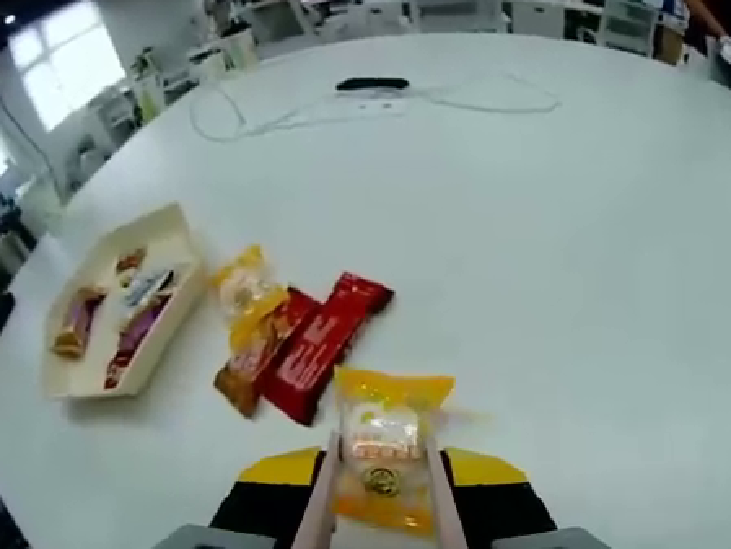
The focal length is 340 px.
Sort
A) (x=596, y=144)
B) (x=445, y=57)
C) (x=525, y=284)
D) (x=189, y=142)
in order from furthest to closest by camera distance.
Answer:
(x=445, y=57)
(x=189, y=142)
(x=596, y=144)
(x=525, y=284)

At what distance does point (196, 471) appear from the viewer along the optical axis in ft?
0.524

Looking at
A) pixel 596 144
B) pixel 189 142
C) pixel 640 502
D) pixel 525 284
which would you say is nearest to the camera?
pixel 640 502

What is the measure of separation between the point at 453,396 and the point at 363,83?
0.458m

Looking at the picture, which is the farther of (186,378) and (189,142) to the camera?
(189,142)

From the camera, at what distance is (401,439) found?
0.116m

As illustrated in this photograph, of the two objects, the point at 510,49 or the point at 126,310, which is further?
the point at 510,49

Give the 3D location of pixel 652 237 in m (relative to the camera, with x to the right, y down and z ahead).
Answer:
(0.224, -0.033, 0.202)

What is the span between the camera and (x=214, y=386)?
191 mm

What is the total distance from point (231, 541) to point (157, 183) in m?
0.511

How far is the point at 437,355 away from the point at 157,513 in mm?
198

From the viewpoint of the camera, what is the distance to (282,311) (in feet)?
0.664

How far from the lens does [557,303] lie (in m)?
0.186

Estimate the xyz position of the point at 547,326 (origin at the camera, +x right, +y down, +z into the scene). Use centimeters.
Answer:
(10.5, 2.9, 17.8)

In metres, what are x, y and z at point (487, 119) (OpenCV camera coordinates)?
(0.137, -0.179, 0.351)

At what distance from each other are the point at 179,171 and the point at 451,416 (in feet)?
1.533

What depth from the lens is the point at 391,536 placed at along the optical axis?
12.5cm

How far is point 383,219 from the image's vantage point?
265 millimetres

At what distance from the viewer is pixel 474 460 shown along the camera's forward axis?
0.085 meters

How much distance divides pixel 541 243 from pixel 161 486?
298mm

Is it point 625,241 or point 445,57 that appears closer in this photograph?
point 625,241

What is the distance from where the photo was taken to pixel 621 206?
0.229 metres

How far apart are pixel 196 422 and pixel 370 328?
0.410 ft
